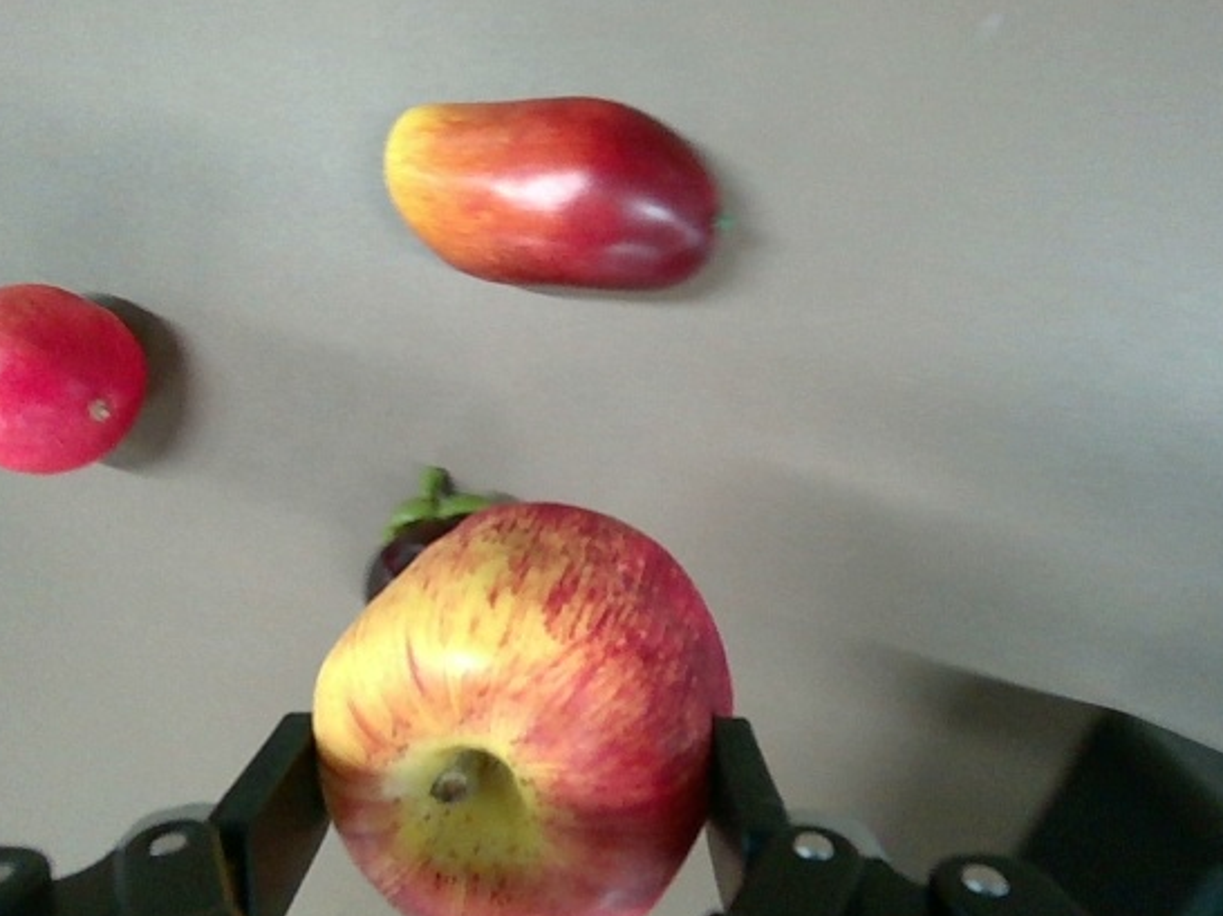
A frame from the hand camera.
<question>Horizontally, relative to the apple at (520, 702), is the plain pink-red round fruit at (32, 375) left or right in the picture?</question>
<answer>left</answer>
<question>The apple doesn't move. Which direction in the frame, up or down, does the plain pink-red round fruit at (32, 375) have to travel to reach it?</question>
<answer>down</answer>
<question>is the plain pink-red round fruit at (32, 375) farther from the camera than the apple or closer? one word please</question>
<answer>farther</answer>
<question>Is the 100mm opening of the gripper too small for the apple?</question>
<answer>no</answer>
